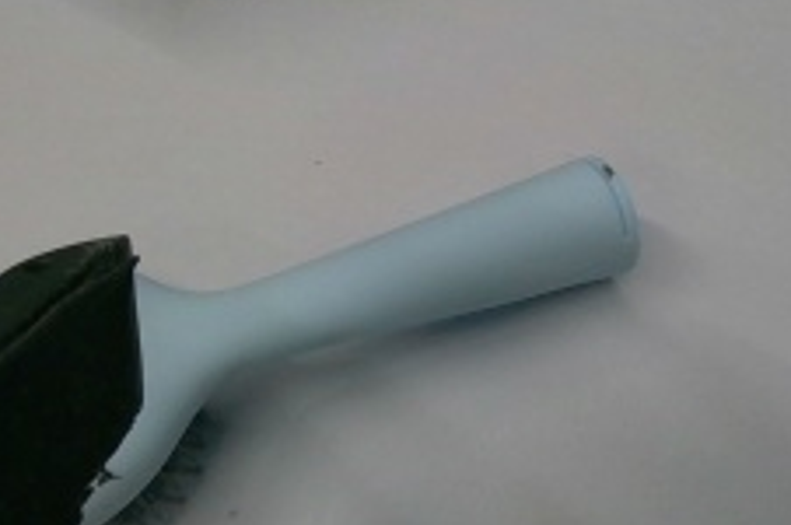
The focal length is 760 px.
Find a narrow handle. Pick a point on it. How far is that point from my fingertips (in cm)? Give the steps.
Where the fingertips would meet: pixel (493, 247), depth: about 11.2 cm
Narrow handle: pixel (540, 239), depth: about 17.7 cm
Ahead = object depth - fingertip depth = 17.7 - 11.2 = 6.5 cm
Right of the fingertips: about 1.6 cm
Down from the fingertips: about 0.2 cm
Distance = sqrt(ahead^2 + right^2 + down^2) = sqrt(6.5^2 + 1.6^2 + 0.2^2) = 6.7 cm
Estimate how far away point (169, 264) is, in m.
0.217
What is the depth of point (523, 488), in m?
0.159
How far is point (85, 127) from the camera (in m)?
0.268
